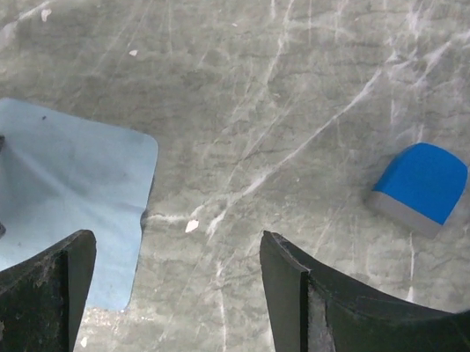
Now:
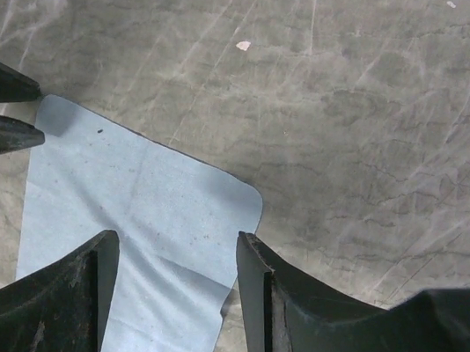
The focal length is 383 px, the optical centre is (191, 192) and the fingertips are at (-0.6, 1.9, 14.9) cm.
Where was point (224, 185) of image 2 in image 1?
[131, 137]
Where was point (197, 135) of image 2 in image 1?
[110, 108]
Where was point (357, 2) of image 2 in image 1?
[191, 26]
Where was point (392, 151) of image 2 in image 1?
[222, 101]
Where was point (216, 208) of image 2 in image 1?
[128, 153]
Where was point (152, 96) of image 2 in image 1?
[78, 88]
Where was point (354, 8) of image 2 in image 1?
[190, 29]
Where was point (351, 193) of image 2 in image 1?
[205, 128]
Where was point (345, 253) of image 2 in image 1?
[208, 165]
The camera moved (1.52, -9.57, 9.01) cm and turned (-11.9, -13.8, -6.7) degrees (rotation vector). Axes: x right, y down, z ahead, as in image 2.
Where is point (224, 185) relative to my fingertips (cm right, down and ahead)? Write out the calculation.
In image 1: (131, 137)
Lens distortion: small
Without the rotation = (131, 137) rotated by (11.9, 13.8, 6.7) degrees = (235, 51)
Parallax in y = 51 - 185 = -134 px
Pixels from centre = 51 - 192 = -141 px
Depth = (focal length * move down - pixels from centre * move ahead) / parallax = (383 * (-9.57) - (-141) * 9.01) / (-134) = (-3665.31 - (-1270.41)) / (-134) = -2394.9 / (-134) = 17.9 cm
Right of the camera = (x - centre x) * depth / focal length = (224 - 191) * 17.9 / 383 = 1.5 cm
Down from the camera = (y - centre y) * depth / focal length = (185 - 192) * 17.9 / 383 = -0.3 cm
Offset = (right, down, depth) - fingertips = (1.5, -0.3, 17.9) - (-0.6, 1.9, 14.9) = (2.1, -2.2, 3.0) cm
Between the fingers? no
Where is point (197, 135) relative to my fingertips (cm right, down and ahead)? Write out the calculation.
In image 1: (110, 108)
Lens distortion: small
Without the rotation = (110, 108) rotated by (11.9, 13.8, 6.7) degrees = (217, 18)
Parallax in y = 18 - 135 = -117 px
Pixels from centre = 18 - 192 = -174 px
Depth = (focal length * move down - pixels from centre * move ahead) / parallax = (383 * (-9.57) - (-174) * 9.01) / (-117) = (-3665.31 - (-1567.74)) / (-117) = -2097.57 / (-117) = 17.9 cm
Right of the camera = (x - centre x) * depth / focal length = (197 - 191) * 17.9 / 383 = 0.3 cm
Down from the camera = (y - centre y) * depth / focal length = (135 - 192) * 17.9 / 383 = -2.7 cm
Offset = (right, down, depth) - fingertips = (0.3, -2.7, 17.9) - (-0.6, 1.9, 14.9) = (0.9, -4.6, 3.0) cm
Between the fingers? no
